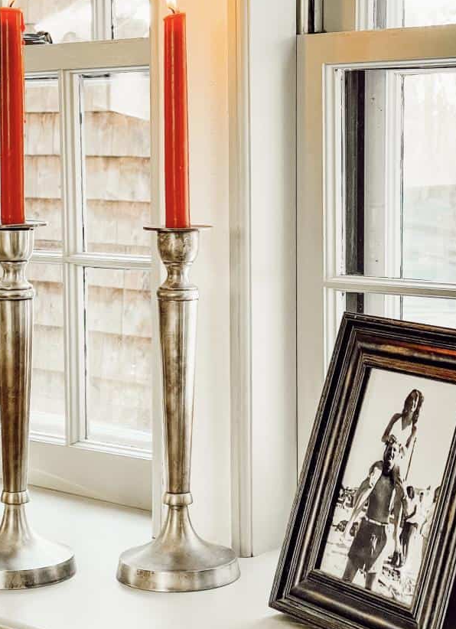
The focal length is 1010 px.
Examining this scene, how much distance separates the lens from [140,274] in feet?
5.22

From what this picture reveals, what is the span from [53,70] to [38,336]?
17.6 inches

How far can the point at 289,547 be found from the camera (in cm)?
113

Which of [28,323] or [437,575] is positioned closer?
[437,575]

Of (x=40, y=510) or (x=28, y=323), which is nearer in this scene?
(x=28, y=323)

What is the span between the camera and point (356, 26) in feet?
4.26

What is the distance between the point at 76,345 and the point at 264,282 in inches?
17.4

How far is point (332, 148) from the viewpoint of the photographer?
1320 millimetres

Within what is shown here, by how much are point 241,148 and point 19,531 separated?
552 mm

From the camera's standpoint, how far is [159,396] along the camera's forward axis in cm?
135

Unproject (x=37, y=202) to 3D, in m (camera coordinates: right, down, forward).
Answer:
(-0.32, -0.19, 1.69)

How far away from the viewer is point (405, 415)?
1.09 metres

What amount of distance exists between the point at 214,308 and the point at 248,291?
49mm

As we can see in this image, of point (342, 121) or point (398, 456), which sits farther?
point (342, 121)

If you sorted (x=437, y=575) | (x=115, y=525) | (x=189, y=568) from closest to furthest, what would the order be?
(x=437, y=575), (x=189, y=568), (x=115, y=525)

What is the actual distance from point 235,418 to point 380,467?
278 millimetres

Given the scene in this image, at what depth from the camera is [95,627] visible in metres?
1.11

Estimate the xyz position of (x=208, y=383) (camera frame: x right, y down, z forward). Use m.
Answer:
(-0.03, 0.09, 1.31)

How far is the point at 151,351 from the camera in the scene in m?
1.52

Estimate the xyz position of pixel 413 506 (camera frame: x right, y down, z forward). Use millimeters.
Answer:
(191, 198, 1039)

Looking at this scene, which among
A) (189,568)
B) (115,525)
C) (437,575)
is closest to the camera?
(437,575)

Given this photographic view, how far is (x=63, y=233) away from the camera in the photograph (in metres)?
1.61

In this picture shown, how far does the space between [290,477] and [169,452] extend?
0.25 meters
